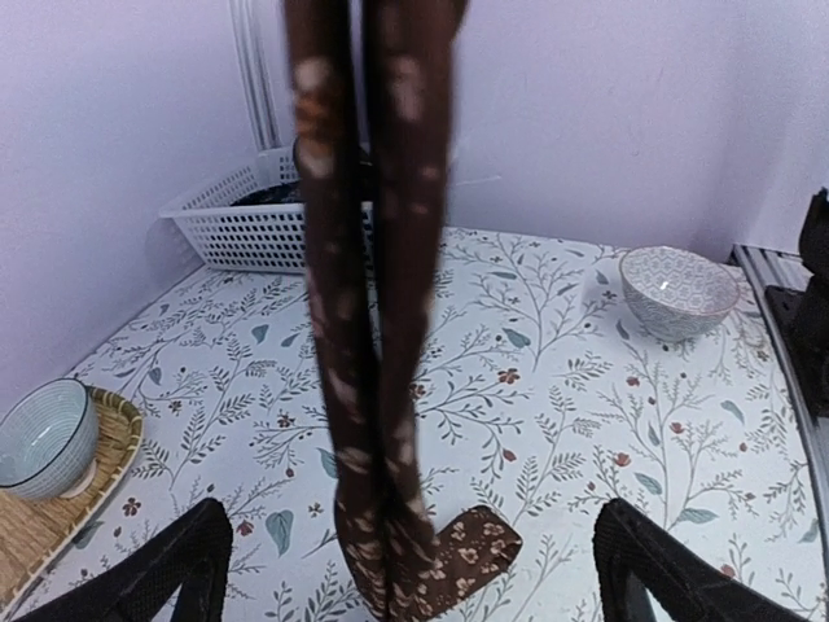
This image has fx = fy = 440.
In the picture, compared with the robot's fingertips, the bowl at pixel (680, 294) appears higher.
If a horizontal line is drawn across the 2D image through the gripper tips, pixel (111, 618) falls below it.
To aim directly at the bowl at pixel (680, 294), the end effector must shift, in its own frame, down.
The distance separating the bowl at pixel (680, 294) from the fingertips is 39.4 centimeters.
